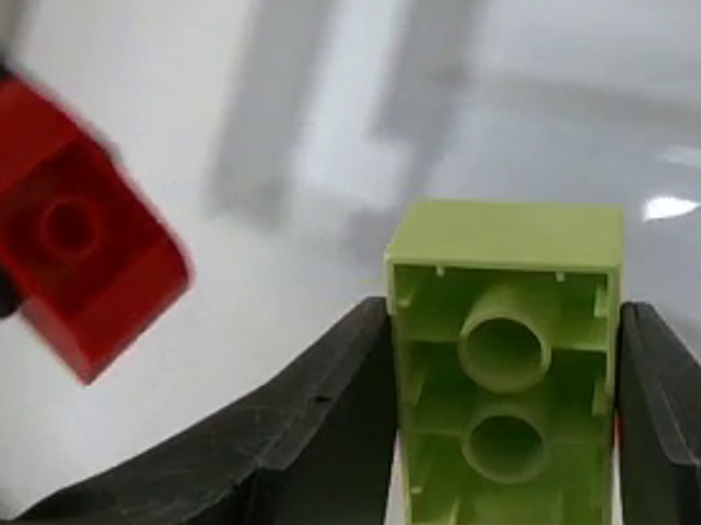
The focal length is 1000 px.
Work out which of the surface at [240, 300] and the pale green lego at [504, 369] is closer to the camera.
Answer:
The pale green lego at [504, 369].
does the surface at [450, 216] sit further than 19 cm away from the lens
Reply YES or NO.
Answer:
NO.
